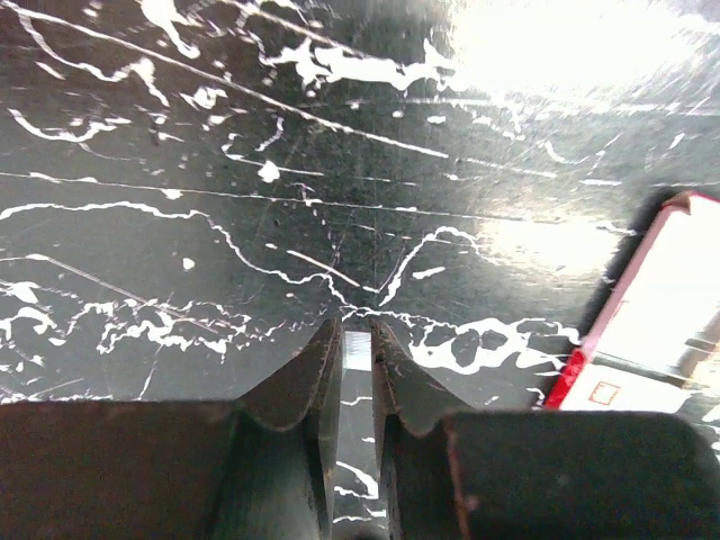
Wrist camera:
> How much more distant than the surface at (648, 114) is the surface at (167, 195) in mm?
24 mm
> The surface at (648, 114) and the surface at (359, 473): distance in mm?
181 mm
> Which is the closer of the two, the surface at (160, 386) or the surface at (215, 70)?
the surface at (215, 70)
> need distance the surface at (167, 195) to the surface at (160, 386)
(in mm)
88 mm
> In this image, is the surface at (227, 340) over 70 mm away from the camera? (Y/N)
Y
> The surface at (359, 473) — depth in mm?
203 mm
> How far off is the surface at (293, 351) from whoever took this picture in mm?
177 mm
